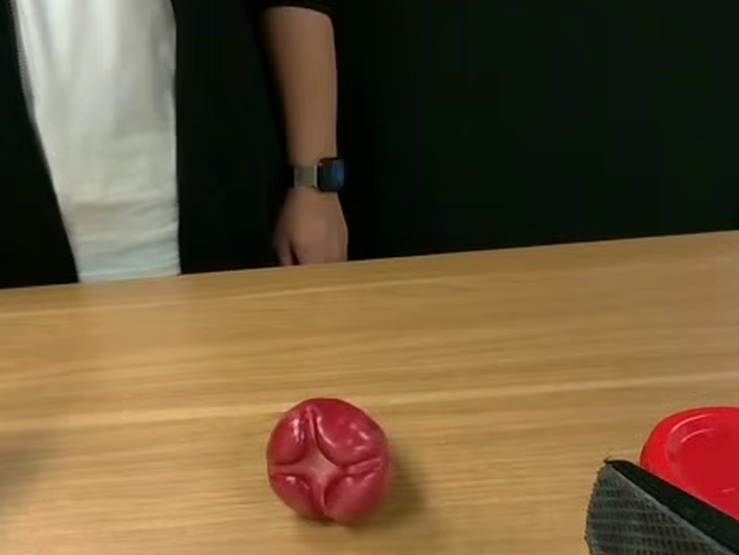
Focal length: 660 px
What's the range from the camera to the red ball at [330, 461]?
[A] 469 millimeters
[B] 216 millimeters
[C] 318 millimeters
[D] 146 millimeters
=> C
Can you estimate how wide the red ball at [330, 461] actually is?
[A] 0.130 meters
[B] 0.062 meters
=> B
